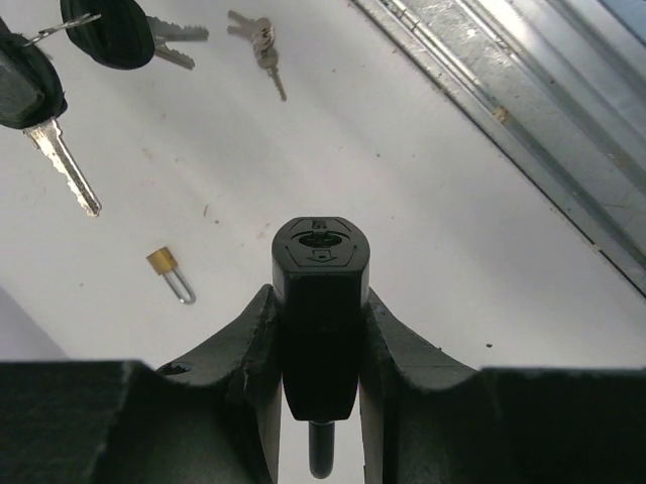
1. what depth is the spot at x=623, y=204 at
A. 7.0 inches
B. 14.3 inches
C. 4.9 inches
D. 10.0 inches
D.
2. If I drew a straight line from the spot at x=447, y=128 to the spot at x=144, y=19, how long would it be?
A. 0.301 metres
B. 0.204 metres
B.
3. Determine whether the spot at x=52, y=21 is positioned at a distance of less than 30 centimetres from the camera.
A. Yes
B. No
B.
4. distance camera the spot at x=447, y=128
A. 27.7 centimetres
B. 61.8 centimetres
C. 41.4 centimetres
A.
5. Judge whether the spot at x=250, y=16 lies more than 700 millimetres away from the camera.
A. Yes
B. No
B.
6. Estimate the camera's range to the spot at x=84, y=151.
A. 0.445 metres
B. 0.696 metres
A.
